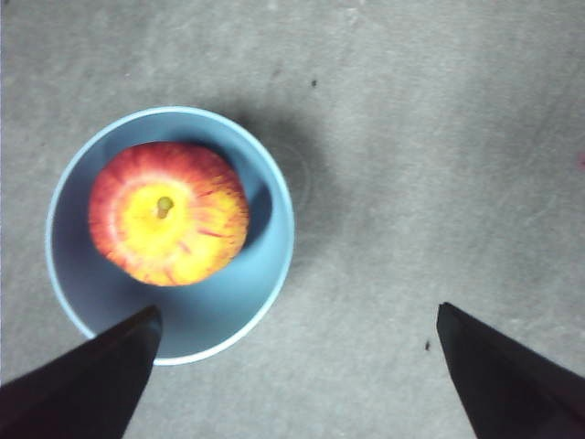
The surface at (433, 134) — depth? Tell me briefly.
23.9 cm.
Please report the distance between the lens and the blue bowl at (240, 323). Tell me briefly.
That's 19.3 cm.
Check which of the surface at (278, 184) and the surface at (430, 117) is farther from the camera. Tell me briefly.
The surface at (430, 117) is further.
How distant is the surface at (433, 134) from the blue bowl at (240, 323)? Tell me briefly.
Roughly 15.1 cm.
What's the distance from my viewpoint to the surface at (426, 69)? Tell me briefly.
Roughly 24.3 cm from the viewpoint.
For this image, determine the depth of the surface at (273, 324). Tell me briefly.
The surface at (273, 324) sits about 24.0 cm away.
